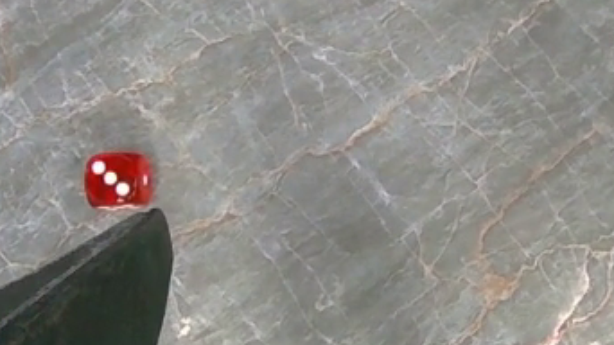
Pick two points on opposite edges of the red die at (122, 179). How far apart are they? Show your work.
Physical size ≈ 2.1 cm
Endpoints: (85, 179), (151, 179)
Apparent size = 151 − 85 = 66 px
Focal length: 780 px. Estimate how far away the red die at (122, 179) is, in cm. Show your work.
Distance from the camera = focal length × physical size / apparent size = 780 × 2.1 / 66 = 24.8 cm
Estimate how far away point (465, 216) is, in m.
0.273
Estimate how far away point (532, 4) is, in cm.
28.8
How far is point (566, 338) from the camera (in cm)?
26.7
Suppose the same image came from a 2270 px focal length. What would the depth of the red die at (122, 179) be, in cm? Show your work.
Distance from the camera = focal length × physical size / apparent size = 2270 × 2.1 / 66 = 72.2 cm
